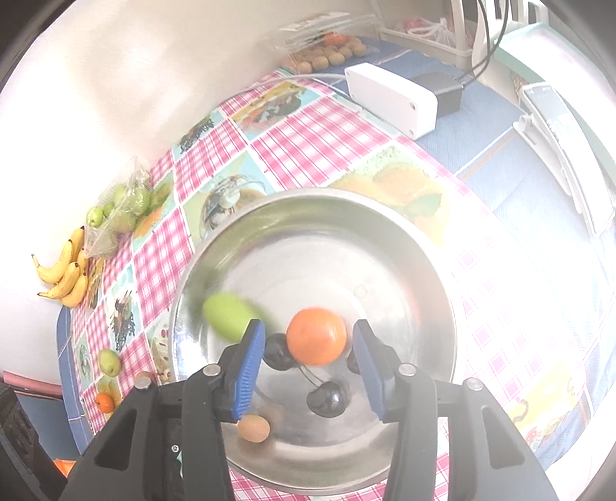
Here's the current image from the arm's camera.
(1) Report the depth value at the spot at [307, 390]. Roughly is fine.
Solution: 0.16 meters
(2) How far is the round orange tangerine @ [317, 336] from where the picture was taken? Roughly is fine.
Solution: 0.14 meters
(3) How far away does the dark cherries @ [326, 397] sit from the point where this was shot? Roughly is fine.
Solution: 0.14 meters
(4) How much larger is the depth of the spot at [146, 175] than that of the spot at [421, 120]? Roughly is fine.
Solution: 0.15 meters
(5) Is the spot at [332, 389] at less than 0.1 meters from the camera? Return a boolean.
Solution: false
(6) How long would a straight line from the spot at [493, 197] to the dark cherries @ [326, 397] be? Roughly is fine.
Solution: 0.21 meters
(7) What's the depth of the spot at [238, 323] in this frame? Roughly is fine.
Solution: 0.17 meters
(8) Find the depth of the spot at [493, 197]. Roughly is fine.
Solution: 0.15 meters
